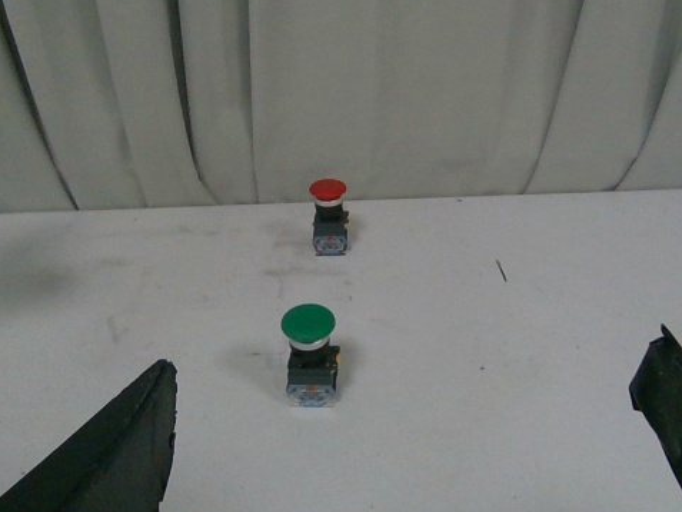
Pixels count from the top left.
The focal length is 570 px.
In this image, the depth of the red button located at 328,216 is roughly fifty-eight centimetres.
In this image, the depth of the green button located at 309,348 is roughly thirty-nine centimetres.
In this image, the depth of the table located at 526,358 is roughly forty-seven centimetres.
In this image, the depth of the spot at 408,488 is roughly thirty-eight centimetres.
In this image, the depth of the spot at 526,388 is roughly forty-five centimetres.
